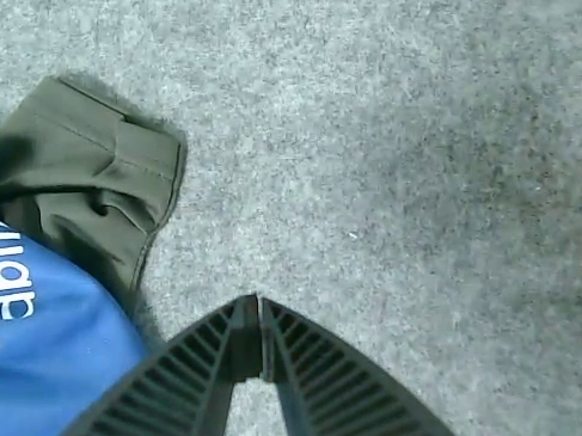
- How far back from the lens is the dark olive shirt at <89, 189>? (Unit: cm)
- 22.2 cm
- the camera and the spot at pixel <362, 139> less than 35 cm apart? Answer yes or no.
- yes
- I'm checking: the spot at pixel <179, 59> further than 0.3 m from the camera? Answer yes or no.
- no
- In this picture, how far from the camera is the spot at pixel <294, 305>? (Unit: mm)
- 223 mm
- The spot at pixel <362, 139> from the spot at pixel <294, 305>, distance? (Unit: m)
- 0.075 m
